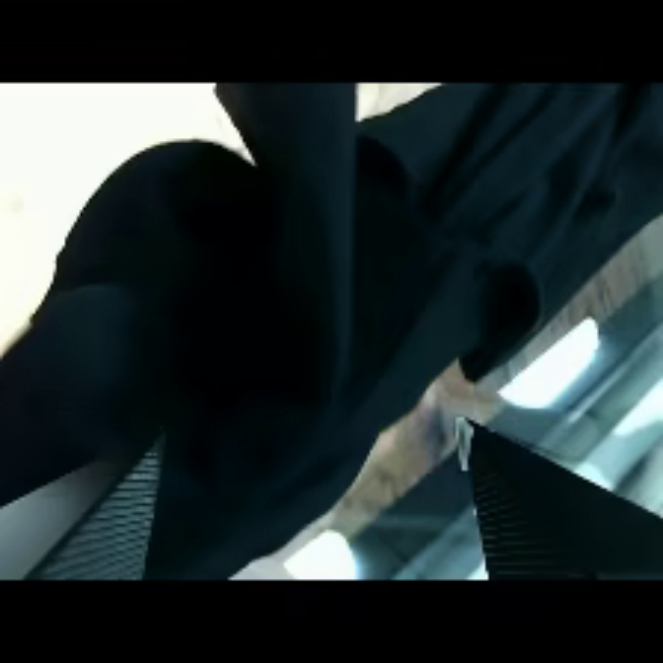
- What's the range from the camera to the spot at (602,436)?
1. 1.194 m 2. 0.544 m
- 2
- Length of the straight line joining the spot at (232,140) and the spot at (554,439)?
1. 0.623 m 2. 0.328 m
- 2
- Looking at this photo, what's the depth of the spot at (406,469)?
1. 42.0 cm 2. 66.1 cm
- 1
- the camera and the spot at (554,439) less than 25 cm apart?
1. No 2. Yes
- 1
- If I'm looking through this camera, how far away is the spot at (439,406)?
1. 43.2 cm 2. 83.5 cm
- 1
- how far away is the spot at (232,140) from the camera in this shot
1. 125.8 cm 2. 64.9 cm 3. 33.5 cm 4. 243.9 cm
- 3
